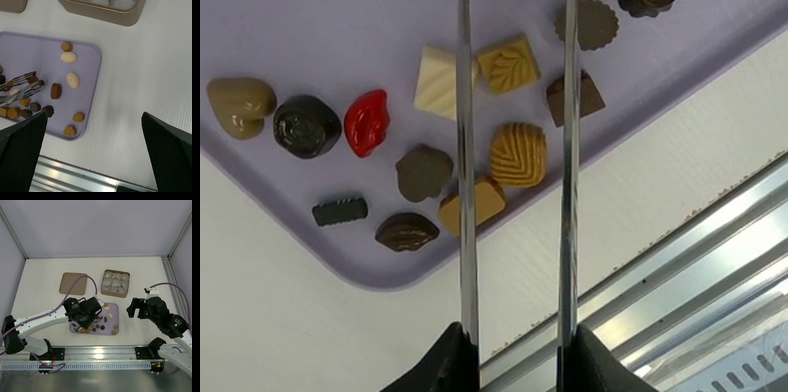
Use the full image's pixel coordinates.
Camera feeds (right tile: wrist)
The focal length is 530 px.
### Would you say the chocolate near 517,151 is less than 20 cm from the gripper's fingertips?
Yes

